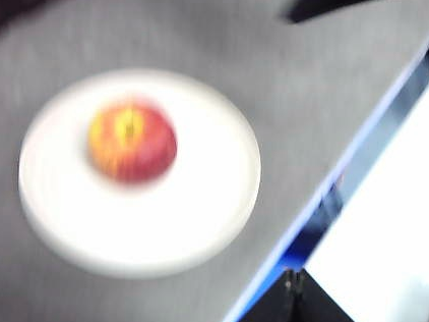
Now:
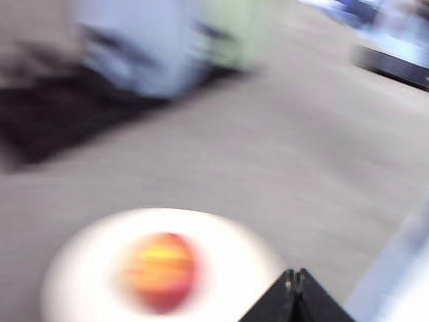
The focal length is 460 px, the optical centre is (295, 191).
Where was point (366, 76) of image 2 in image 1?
out of view
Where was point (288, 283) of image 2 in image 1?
on the gripper
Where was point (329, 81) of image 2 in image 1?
out of view
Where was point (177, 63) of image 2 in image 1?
out of view
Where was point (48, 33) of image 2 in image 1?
out of view
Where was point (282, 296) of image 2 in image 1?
on the gripper
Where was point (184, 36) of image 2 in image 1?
out of view
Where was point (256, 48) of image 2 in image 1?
out of view
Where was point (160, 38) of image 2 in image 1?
out of view
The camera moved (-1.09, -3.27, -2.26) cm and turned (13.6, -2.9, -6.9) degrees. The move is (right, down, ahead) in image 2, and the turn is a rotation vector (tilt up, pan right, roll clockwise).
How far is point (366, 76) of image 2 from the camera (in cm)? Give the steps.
Same point in image 1: out of view, so can't triangulate
Depth by eye ~ 83.8 cm
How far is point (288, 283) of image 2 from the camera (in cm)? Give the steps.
Same point in image 1: it moves with the camera, so can't triangulate
Depth by eye ~ 11.8 cm
